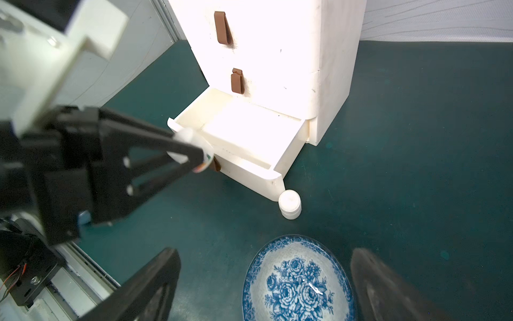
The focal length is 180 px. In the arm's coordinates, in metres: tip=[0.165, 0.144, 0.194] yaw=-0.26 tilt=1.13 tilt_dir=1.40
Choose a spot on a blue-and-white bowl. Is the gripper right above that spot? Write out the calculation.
Blue-and-white bowl: at (296, 283)
Going straight down, the gripper lands at: (284, 287)
Error right in the picture: about 0.015 m
Error up in the picture: about 0.004 m
Picture right, in the arm's axes = (cos(yaw), sin(yaw)) = (cos(-0.26), sin(-0.26)) = (0.966, -0.257)
Picture up, in the arm's axes = (-sin(yaw), cos(yaw)) = (0.257, 0.966)
Move = error right * picture right + error up * picture up = 0.015 * (0.966, -0.257) + 0.004 * (0.257, 0.966) = (0.016, 0.000) m
New position = tip + move = (0.165, 0.144) + (0.016, 0.000) = (0.181, 0.144) m
Distance to move = sqrt(0.016^2 + 0.000^2) = 0.016 m
Lined up (within 0.02 m)? 0.016 < 0.02, so yes
